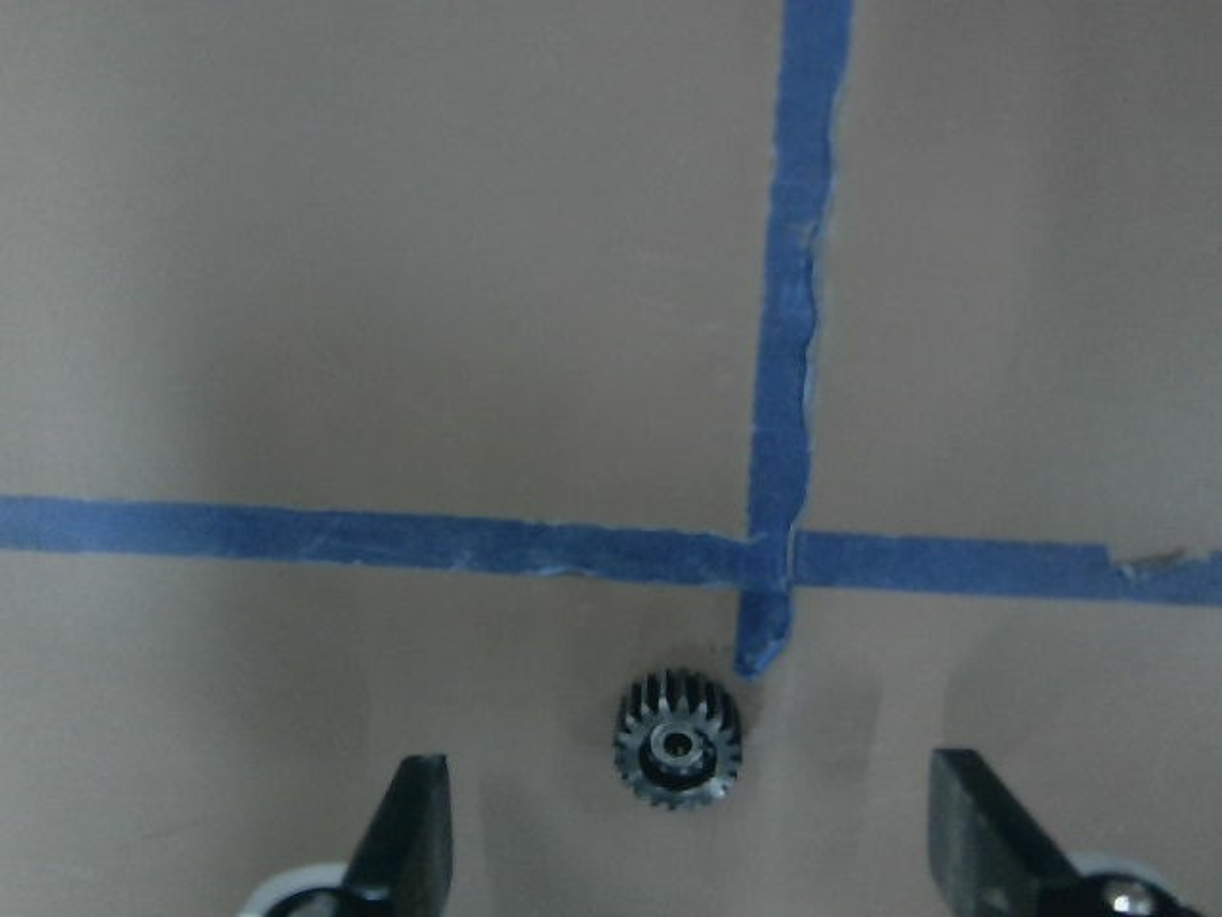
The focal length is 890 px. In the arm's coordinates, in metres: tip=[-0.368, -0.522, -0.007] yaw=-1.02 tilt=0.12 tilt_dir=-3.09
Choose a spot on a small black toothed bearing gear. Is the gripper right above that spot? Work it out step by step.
Small black toothed bearing gear: at (676, 726)
Spot straight below the gripper: (684, 779)
Error right in the picture ≈ -0.001 m
Error up in the picture ≈ 0.014 m
Picture right, in the arm's axes = (cos(yaw), sin(yaw)) = (cos(-1.02), sin(-1.02)) = (0.523, -0.852)
Picture up, in the arm's axes = (-sin(yaw), cos(yaw)) = (0.852, 0.523)
Move = error right × picture right + error up × picture up = -0.001 × (0.523, -0.852) + 0.014 × (0.852, 0.523) = (0.011, 0.008) m
New position = tip + move = (-0.368, -0.522) + (0.011, 0.008) = (-0.357, -0.514) m
Distance to move = √(0.011² + 0.008²) = 0.014 m
Lined up (within 0.02 m)? 0.014 < 0.02, so yes
